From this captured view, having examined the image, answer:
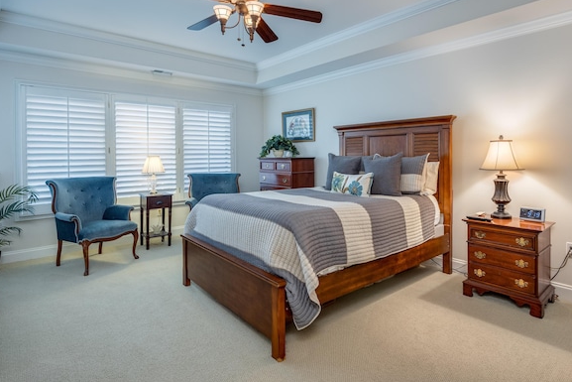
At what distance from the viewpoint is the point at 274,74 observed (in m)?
5.35

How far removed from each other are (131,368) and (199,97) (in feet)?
14.5

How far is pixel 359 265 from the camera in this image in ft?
8.71

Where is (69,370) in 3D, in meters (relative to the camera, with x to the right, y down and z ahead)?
(-1.26, 1.05, 2.05)

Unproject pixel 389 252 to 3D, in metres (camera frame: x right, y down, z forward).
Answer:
(0.86, 0.51, 2.85)

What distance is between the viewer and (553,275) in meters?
3.02

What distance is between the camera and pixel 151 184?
518 centimetres

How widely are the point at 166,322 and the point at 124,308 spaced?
52cm

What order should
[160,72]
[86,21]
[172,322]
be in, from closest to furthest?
[172,322] → [86,21] → [160,72]

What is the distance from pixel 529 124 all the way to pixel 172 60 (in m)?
4.34

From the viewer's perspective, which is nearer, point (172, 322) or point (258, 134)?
point (172, 322)

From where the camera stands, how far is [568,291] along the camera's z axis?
2.94 metres

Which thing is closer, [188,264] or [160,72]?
[188,264]

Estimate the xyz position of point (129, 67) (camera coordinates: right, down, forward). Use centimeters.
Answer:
(-213, -167, 477)

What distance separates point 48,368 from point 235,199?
1688 millimetres

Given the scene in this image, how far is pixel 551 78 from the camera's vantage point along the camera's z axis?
117 inches

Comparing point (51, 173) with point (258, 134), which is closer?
point (51, 173)

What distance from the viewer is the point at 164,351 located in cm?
224

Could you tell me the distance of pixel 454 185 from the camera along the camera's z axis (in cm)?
370

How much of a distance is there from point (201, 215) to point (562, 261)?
10.7 feet

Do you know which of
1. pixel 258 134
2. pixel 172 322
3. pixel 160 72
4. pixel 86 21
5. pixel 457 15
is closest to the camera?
pixel 172 322

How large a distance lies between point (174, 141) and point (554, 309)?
5.06 metres

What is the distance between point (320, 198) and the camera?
3234 mm
